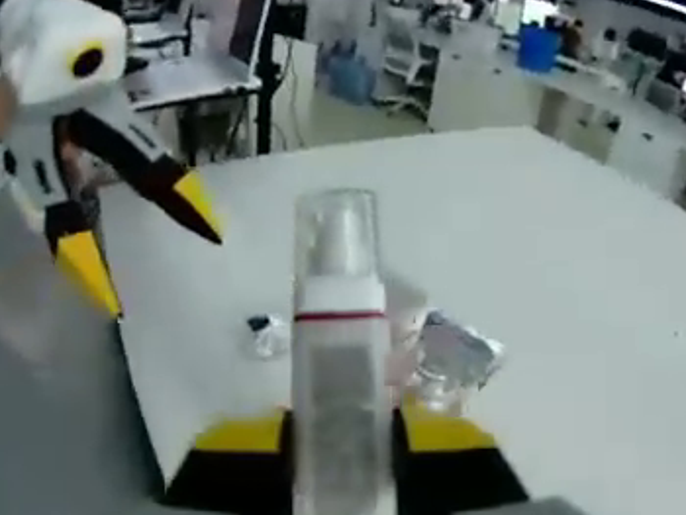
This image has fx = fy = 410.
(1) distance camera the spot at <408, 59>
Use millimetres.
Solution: Roughly 3194 millimetres
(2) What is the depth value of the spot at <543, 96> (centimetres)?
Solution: Roughly 256.5 centimetres
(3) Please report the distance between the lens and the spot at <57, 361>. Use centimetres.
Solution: Roughly 32.6 centimetres
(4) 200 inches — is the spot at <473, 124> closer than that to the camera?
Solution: Yes
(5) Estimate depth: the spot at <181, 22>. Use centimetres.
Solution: Roughly 133.7 centimetres
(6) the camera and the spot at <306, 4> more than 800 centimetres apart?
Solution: No
